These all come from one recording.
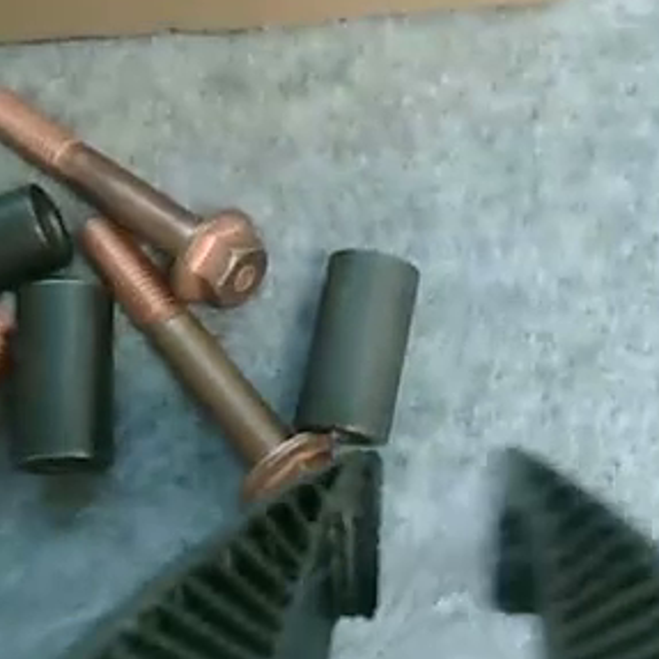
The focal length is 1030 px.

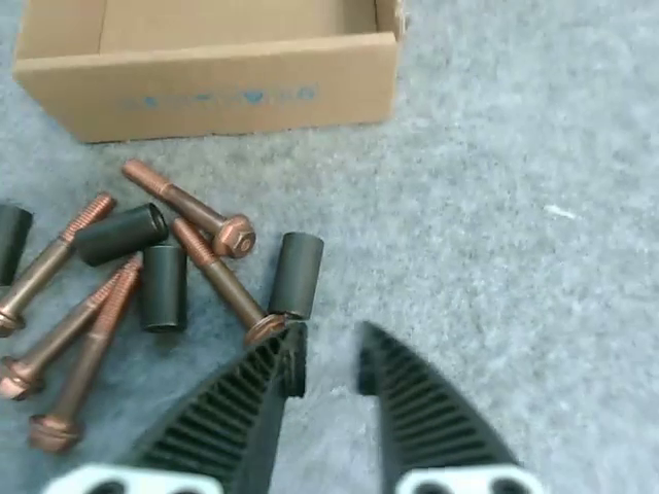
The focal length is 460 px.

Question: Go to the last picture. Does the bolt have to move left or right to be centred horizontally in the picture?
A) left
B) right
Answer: B) right

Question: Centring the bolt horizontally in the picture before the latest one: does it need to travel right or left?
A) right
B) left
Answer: A) right

